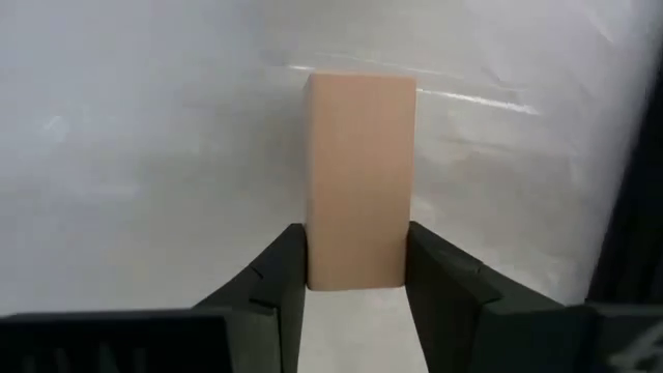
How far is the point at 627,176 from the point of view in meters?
0.156

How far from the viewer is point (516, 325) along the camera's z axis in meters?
0.053

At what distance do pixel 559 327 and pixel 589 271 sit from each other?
0.502 ft

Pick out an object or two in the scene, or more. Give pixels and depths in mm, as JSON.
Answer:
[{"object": "pale tan block", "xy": [361, 165], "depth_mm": 90}]

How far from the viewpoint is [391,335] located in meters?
0.155

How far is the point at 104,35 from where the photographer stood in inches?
4.77

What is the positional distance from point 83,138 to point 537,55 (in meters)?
0.184

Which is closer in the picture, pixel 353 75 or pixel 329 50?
pixel 353 75

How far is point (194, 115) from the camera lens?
0.129 m

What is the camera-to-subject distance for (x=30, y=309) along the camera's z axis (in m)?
0.134

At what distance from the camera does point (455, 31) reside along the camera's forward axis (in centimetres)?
13.6

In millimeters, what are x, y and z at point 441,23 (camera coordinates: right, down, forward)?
(45, -64, 135)

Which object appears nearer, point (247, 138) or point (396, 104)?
point (396, 104)

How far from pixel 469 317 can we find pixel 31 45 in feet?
0.531

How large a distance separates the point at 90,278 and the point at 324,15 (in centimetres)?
13.9

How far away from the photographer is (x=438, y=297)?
79 mm

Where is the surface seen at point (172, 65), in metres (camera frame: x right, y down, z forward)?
(-0.059, -0.044, 0.125)

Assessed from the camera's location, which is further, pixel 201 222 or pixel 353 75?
pixel 201 222
